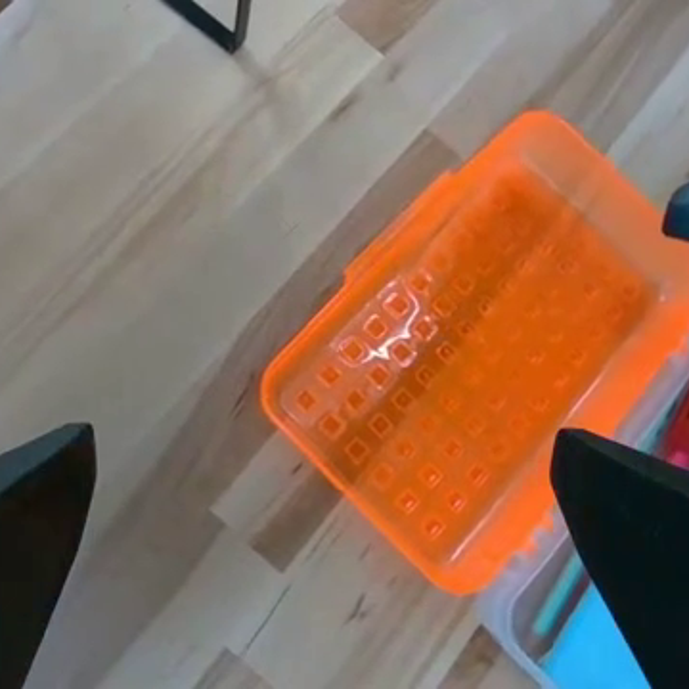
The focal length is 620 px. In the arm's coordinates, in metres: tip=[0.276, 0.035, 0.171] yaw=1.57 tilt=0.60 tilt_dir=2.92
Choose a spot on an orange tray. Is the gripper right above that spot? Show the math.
Orange tray: at (496, 333)
Spot straight below the gripper: (249, 484)
Gap right in the image ≈ 0.126 m
Gap up in the image ≈ 0.075 m
Image right, in the arm's axes = (cos(yaw), sin(yaw)) = (cos(1.57), sin(1.57)) = (0.001, 1.000)
Image up, in the arm's axes = (-sin(yaw), cos(yaw)) = (-1.000, 0.001)
Move = gap right × image right + gap up × image up = 0.126 × (0.001, 1.000) + 0.075 × (-1.000, 0.001) = (-0.075, 0.126) m
Goal = tip + move = (0.276, 0.035) + (-0.075, 0.126) = (0.201, 0.161) m
Distance to move = √((-0.075)² + 0.126²) = 0.147 m
Lined up (within 0.02 m)? 0.147 ≥ 0.02, so no
